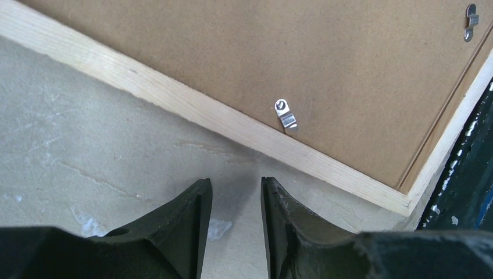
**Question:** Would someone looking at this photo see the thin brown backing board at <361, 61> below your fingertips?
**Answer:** No.

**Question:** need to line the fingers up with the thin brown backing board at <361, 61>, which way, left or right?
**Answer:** Right for the thin brown backing board at <361, 61>.

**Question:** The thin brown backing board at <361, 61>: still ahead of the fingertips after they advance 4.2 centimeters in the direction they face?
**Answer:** Yes

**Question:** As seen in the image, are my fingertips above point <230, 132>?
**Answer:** No.

